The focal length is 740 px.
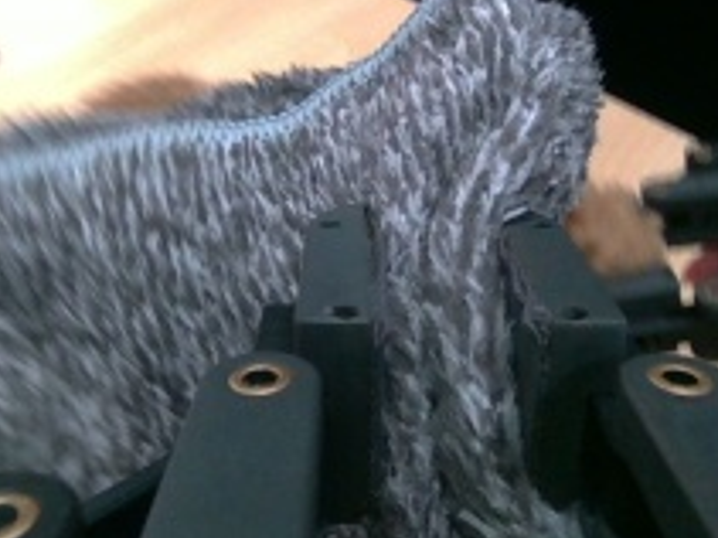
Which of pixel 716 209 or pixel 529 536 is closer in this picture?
pixel 529 536

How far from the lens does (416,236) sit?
0.11m

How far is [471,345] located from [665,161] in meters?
0.34

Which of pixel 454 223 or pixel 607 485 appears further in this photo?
pixel 454 223

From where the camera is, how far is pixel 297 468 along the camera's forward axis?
0.208 ft

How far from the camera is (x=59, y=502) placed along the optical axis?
0.06 m

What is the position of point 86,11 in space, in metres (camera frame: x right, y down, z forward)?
(-0.149, -0.141, 0.410)

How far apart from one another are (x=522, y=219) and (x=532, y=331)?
0.03m

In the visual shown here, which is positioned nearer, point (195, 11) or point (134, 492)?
point (134, 492)

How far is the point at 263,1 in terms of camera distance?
17.63 inches

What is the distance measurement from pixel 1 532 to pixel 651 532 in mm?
58

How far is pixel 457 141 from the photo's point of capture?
123 mm

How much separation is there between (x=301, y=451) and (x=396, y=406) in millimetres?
30

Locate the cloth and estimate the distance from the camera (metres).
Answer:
(171, 280), 0.144 metres

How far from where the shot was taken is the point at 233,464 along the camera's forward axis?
6.4 centimetres

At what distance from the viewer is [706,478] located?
6.1 cm

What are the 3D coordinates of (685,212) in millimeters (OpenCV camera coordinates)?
(94, -16, 209)

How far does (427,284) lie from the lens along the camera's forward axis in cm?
10.1
